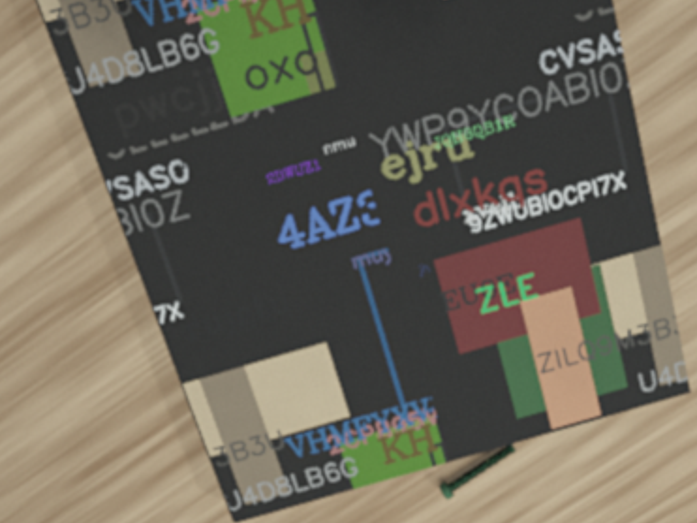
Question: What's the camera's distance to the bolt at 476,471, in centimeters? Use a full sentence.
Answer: Along the camera's viewing axis, the bolt at 476,471 is 29.9 centimeters out.

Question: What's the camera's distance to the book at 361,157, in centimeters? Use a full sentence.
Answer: Along the camera's viewing axis, the book at 361,157 is 25.8 centimeters out.

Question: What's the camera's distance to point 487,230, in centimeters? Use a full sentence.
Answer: Along the camera's viewing axis, point 487,230 is 26.6 centimeters out.

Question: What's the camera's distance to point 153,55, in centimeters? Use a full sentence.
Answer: Along the camera's viewing axis, point 153,55 is 24.7 centimeters out.

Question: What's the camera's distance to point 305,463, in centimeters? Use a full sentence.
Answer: Along the camera's viewing axis, point 305,463 is 28.8 centimeters out.

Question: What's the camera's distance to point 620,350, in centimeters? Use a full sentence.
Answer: Along the camera's viewing axis, point 620,350 is 28.0 centimeters out.

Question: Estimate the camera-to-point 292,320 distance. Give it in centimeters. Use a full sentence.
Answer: The range from the camera to point 292,320 is 27.3 centimeters.

